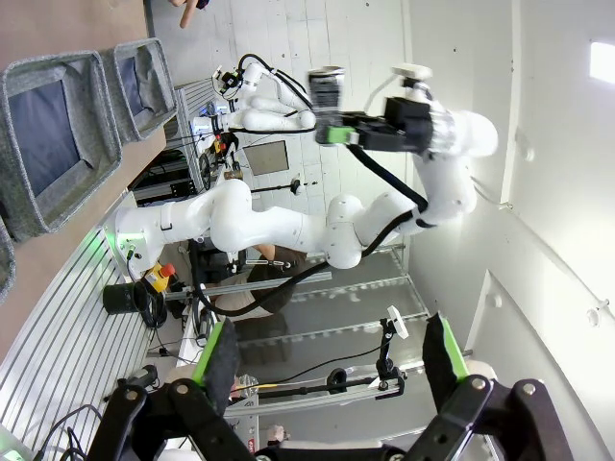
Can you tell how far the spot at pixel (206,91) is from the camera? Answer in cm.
236.4 centimeters from the camera.

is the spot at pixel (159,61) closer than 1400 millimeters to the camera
Yes.

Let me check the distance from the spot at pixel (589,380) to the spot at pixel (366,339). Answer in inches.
About 89.7 inches apart.

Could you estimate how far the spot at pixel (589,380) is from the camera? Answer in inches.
54.0 inches.

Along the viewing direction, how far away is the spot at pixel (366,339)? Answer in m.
I'd say 3.406 meters.

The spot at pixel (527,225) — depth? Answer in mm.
It's roughly 2044 millimeters from the lens.

